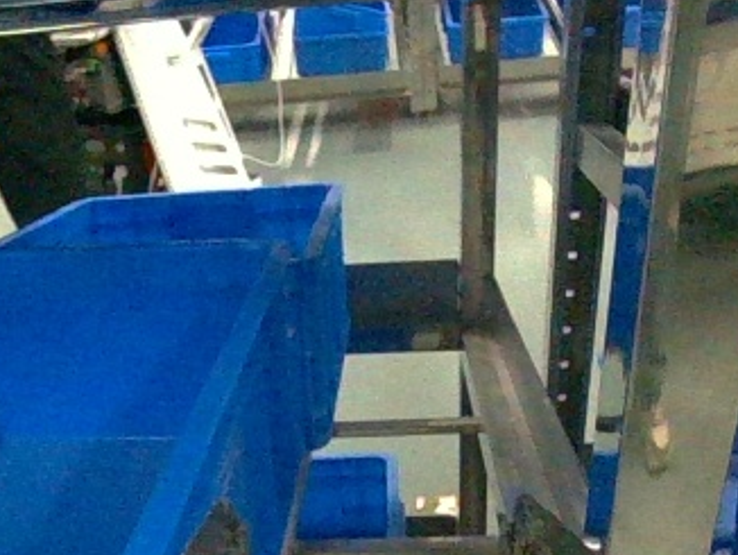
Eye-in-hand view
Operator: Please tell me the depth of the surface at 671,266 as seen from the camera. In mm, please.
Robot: 288
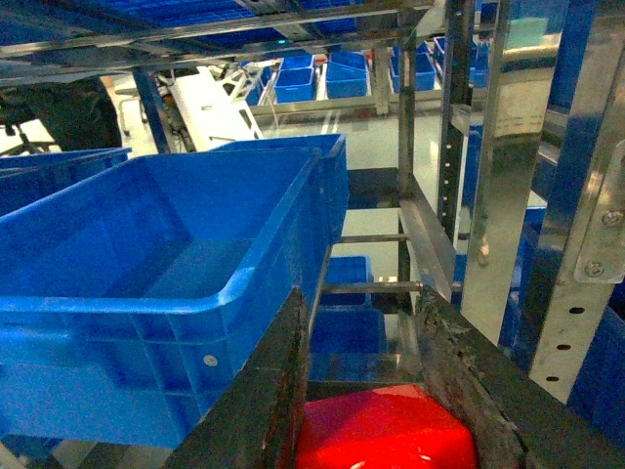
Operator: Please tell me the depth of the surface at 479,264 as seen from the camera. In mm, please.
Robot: 312
